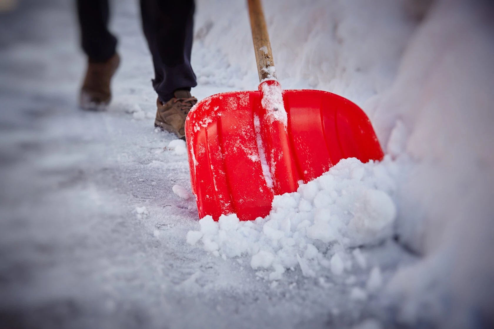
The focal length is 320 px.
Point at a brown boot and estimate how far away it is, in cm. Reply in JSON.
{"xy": [98, 84], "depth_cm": 119.1}
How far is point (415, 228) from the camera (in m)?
0.529
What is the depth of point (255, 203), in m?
0.671
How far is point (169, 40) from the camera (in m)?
0.962
